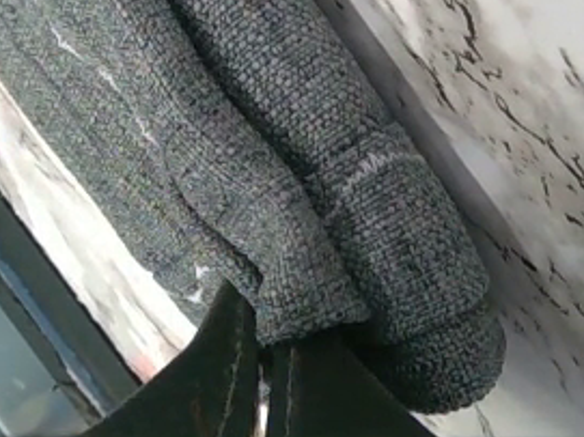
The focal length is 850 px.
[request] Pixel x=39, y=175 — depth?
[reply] From the viewpoint of this photo, pixel x=39, y=175 is 27.2 cm away.
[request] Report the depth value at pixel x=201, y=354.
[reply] The distance between the camera and pixel x=201, y=354 comes out to 10.6 cm.
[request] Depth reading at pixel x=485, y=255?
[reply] The camera sees pixel x=485, y=255 at a depth of 12.3 cm.
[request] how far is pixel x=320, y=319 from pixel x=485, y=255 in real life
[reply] The segment joining pixel x=485, y=255 and pixel x=320, y=319 has a length of 3.0 cm.
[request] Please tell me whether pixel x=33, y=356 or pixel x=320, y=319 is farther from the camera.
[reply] Of pixel x=33, y=356 and pixel x=320, y=319, the more remote from the camera is pixel x=33, y=356.
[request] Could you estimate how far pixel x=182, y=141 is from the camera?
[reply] The photo places pixel x=182, y=141 at a depth of 11.5 cm.
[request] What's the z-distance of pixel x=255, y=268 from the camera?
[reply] The depth of pixel x=255, y=268 is 12.1 cm.
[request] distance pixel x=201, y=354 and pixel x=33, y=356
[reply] From pixel x=201, y=354 to pixel x=33, y=356 it is 38.1 cm.
